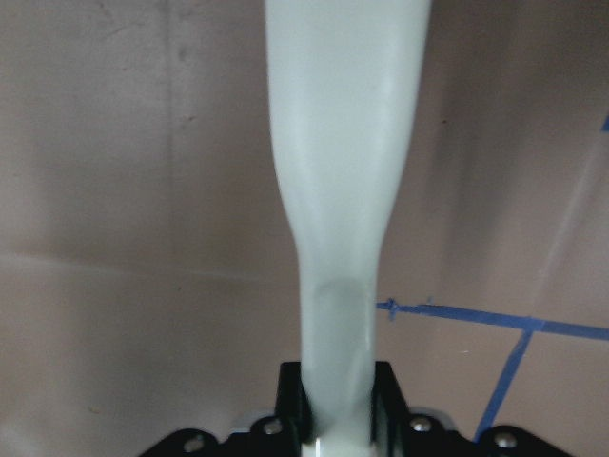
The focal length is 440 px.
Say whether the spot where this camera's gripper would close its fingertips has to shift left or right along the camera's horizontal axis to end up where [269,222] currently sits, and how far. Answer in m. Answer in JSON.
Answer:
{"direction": "left", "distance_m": 0.037}

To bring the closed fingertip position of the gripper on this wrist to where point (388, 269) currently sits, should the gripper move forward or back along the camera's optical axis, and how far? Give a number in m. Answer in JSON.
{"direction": "forward", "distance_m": 0.137}

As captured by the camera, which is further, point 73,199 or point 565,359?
point 565,359

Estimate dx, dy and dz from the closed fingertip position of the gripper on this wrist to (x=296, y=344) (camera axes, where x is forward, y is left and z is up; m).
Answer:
(0.170, 0.020, -0.028)

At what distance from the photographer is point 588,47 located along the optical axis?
0.760 feet

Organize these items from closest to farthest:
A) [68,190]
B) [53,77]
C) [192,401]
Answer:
[53,77] → [68,190] → [192,401]

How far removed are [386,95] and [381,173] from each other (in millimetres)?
23

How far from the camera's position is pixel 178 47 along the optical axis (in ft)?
0.805

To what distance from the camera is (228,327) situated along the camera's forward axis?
0.327m

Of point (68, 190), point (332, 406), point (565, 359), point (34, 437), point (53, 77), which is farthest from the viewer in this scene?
point (34, 437)

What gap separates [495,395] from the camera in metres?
0.339

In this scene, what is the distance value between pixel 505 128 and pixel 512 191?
0.131 ft

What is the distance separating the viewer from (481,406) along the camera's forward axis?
13.57 inches

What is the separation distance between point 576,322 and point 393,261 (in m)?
0.136

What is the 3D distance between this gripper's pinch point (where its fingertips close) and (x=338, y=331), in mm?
35

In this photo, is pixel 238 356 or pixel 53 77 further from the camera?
pixel 238 356

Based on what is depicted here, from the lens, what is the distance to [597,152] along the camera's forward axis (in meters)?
0.255

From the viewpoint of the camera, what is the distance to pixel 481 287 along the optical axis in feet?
0.978

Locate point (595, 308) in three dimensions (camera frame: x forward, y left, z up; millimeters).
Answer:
(299, -196, -53)

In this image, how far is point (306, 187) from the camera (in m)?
0.136

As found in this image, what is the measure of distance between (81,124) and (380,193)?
21.3 centimetres

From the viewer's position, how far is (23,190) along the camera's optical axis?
290 millimetres

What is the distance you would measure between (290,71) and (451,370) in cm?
27.8

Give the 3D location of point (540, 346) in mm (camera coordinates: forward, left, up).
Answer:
(316, -167, -83)

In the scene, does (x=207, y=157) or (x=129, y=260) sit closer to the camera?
(x=207, y=157)

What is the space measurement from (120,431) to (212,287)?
0.183 metres

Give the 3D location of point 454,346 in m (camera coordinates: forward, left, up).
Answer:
(0.321, -0.107, -0.084)
